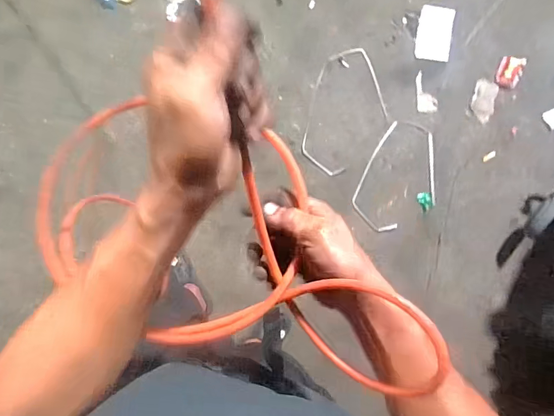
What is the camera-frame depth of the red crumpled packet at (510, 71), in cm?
124.2
